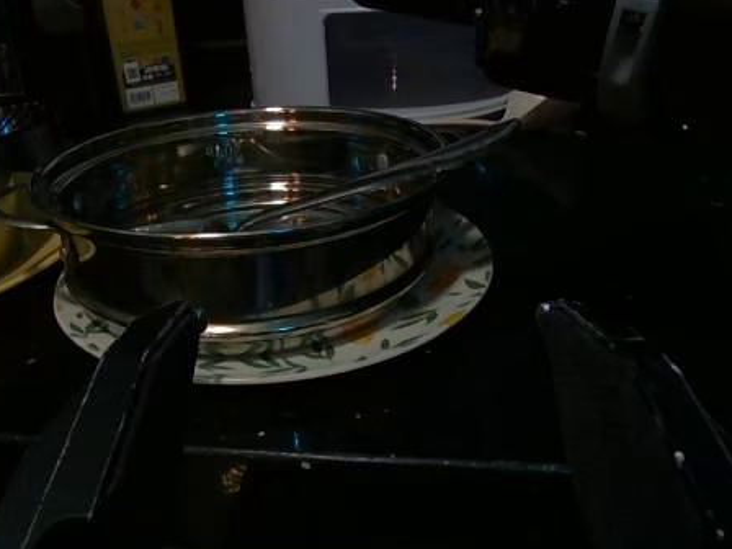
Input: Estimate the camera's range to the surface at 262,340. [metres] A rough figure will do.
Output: 0.24 m
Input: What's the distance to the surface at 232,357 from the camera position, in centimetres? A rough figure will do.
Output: 24 cm
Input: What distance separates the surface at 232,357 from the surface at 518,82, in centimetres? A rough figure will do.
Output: 14 cm
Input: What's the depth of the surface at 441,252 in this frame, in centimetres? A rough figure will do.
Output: 30 cm
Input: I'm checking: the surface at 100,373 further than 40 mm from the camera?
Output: yes
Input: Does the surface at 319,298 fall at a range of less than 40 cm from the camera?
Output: yes
